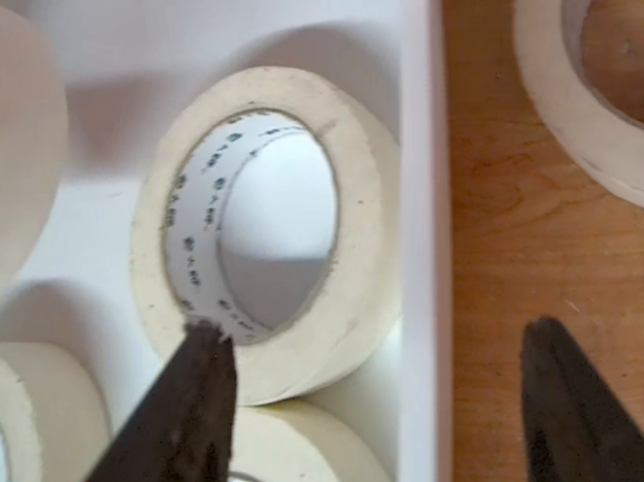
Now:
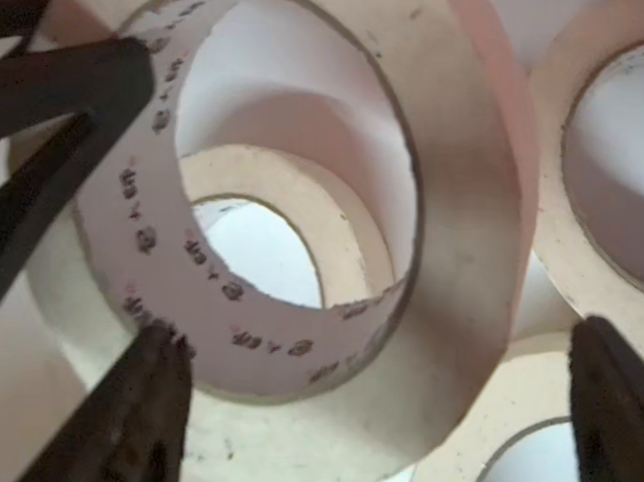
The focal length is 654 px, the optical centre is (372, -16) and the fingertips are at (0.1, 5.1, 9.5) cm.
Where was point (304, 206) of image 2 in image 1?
out of view
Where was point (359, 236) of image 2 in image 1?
[40, 393]
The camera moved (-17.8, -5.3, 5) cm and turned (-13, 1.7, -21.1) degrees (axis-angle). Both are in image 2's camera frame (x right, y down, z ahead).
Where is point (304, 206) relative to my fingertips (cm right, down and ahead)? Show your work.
Same point in image 1: out of view, so can't triangulate
Depth by eye ≈ 23.8 cm
Right of the camera ≈ -2.5 cm
Down from the camera ≈ 7.5 cm
From the fingertips = (right, down, depth) − fingertips = (-2.5, 7.5, 23.8) − (0.1, 5.1, 9.5) = (-2.6, 2.4, 14.3) cm
Between the fingers? no
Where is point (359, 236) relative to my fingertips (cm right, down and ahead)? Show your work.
Same point in image 1: (40, 393)
Lens distortion: small
Without the rotation = (40, 393) rotated by (13, -1.7, 21.1) degrees = (-46, 83)
Parallax in x = -46 − 359 = -405 px
Pixels from centre = -46 − 372 = -418 px
Depth = (focal length × move right − pixels from centre × move ahead) / parallax = (654 × (-17.8) − (-418) × 5) / (-405) = (-11641.2 − (-2090)) / (-405) = -9551.2 / (-405) = 23.6 cm
Right of the camera ≈ -0.4 cm
Down from the camera ≈ 8.4 cm
From the fingertips = (right, down, depth) − fingertips = (-0.4, 8.4, 23.6) − (0.1, 5.1, 9.5) = (-0.5, 3.3, 14.1) cm
Between the fingers? no
